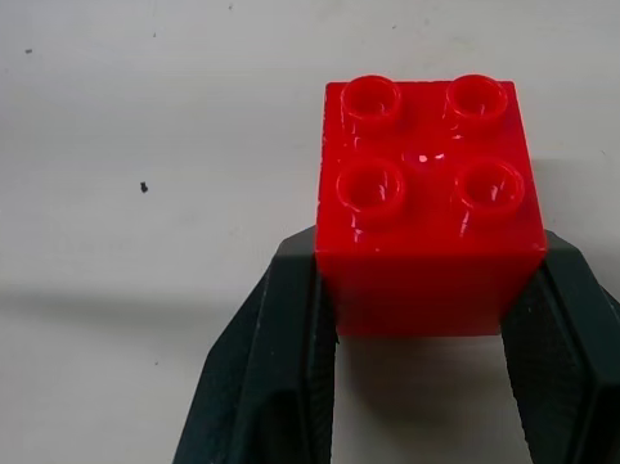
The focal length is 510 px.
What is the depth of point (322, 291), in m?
0.073
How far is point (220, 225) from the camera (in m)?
0.111
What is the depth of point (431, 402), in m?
0.087
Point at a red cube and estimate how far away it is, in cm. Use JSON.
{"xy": [430, 238], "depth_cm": 6.9}
